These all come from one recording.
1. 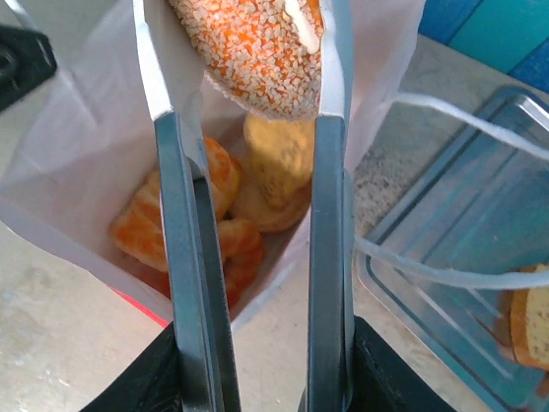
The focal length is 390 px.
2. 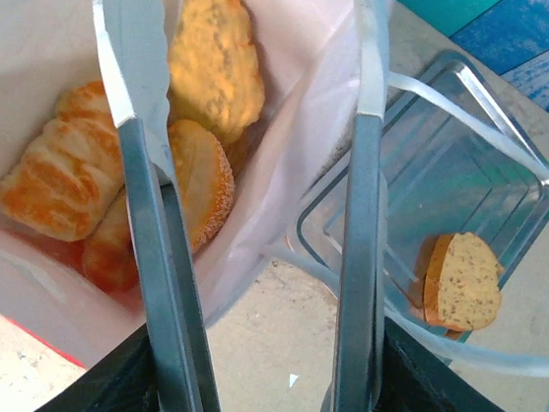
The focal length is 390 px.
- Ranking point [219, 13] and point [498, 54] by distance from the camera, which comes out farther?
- point [498, 54]
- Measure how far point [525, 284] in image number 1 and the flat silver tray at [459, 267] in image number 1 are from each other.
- 6.5 centimeters
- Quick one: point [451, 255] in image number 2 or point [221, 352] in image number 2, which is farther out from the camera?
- point [451, 255] in image number 2
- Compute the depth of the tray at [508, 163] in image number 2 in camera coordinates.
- 52.3 centimeters
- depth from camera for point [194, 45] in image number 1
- 12.3 centimeters
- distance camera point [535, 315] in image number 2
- 51.1 centimeters
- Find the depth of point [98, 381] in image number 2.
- 6.3 centimeters
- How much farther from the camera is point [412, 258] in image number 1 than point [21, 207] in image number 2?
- 21.8 centimeters
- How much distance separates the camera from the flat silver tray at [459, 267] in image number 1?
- 44.6 centimeters
